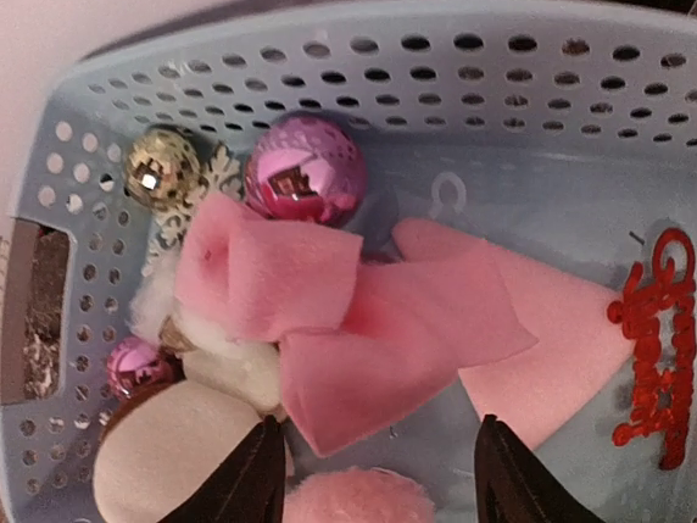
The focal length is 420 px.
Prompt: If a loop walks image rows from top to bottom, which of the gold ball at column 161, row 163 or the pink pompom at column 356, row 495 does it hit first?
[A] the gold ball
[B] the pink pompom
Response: A

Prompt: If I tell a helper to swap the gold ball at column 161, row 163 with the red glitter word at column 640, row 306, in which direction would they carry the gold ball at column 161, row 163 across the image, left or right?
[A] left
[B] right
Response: B

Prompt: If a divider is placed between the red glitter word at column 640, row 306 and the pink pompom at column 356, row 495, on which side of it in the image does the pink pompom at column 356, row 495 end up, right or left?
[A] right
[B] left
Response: B

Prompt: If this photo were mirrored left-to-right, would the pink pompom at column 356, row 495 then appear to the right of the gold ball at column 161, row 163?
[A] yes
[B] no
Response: B

